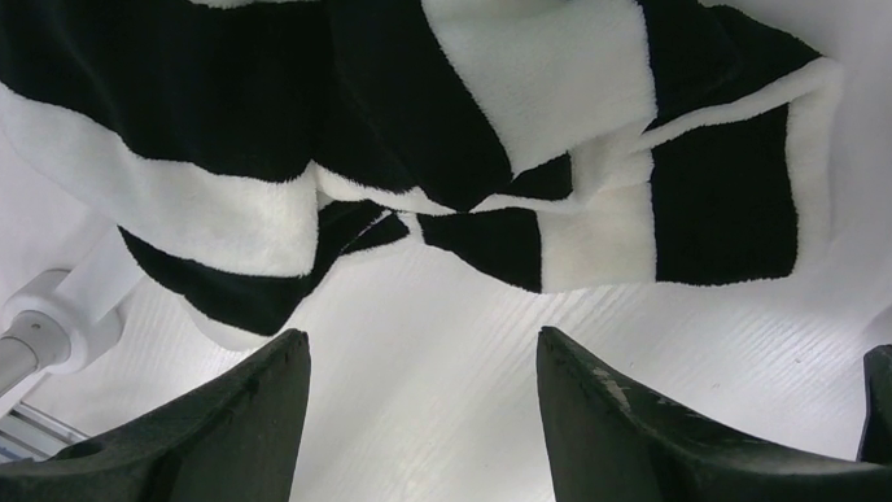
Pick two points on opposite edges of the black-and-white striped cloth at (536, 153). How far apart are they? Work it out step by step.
Real size ≈ 30.0 cm
Endpoints: (21, 153), (827, 153)
Apparent size = 827 - 21 = 806 px
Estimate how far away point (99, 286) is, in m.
0.305
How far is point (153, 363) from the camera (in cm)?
35.5
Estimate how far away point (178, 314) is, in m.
0.331
